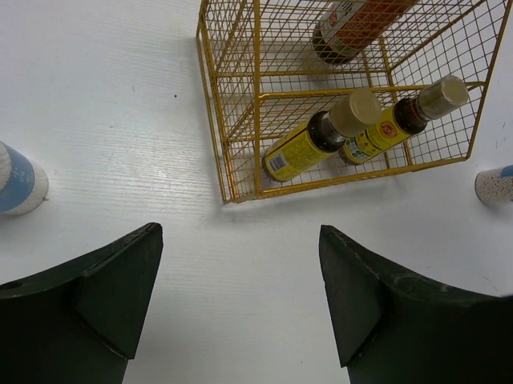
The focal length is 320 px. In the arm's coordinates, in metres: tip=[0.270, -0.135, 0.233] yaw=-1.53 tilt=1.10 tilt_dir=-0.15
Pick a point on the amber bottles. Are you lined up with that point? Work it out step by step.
Amber bottles: pixel (309, 144)
Spot straight below the gripper: (179, 243)
Error right in the picture ≈ 0.090 m
Error up in the picture ≈ 0.083 m
Picture right, in the arm's axes = (cos(yaw), sin(yaw)) = (cos(-1.53), sin(-1.53)) = (0.041, -0.999)
Picture up, in the arm's axes = (-sin(yaw), cos(yaw)) = (0.999, 0.041)
Move = error right × picture right + error up × picture up = 0.090 × (0.041, -0.999) + 0.083 × (0.999, 0.041) = (0.087, -0.087) m
Target = tip + move = (0.270, -0.135) + (0.087, -0.087) = (0.357, -0.222) m
Distance to move = √(0.087² + (-0.087)²) = 0.123 m
Lined up (within 0.02 m)? 0.123 ≥ 0.02, so no
